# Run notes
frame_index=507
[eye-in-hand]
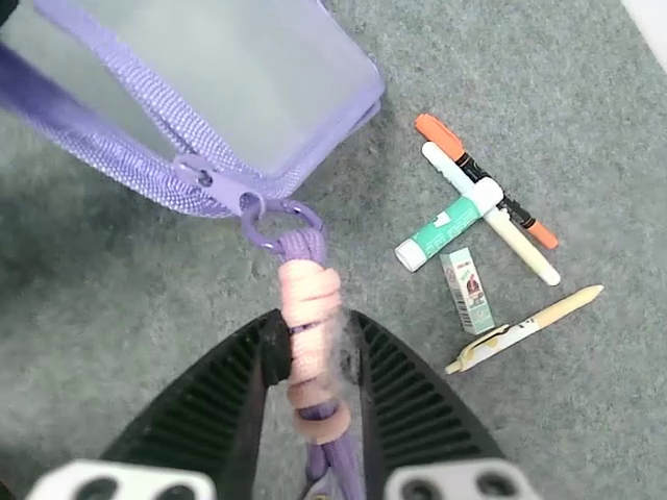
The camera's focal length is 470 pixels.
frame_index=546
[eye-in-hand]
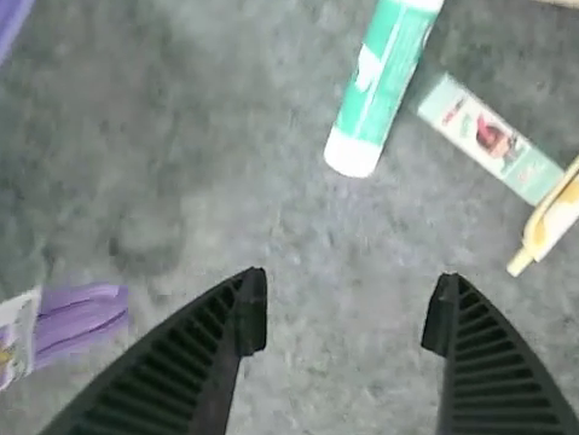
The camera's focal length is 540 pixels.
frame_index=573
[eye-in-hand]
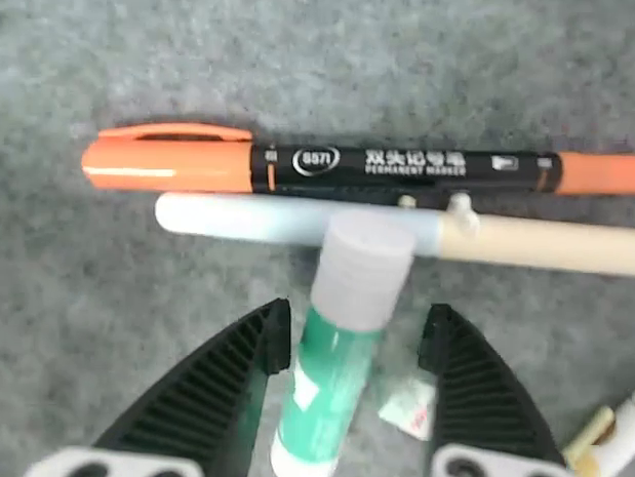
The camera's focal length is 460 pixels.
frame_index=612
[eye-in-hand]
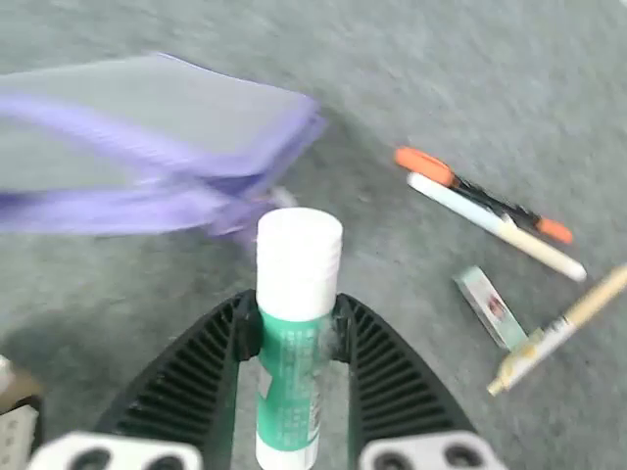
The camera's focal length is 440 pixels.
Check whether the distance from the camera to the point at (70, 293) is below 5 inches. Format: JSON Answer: {"answer": false}
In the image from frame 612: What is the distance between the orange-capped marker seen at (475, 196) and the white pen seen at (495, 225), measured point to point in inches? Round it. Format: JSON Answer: {"answer_in": 1}
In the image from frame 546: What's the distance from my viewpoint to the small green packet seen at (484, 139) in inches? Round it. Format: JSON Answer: {"answer_in": 8}
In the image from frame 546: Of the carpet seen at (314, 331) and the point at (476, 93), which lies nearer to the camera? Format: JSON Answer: {"answer": "point at (476, 93)"}
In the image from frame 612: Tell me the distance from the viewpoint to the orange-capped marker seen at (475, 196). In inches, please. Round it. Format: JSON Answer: {"answer_in": 12}
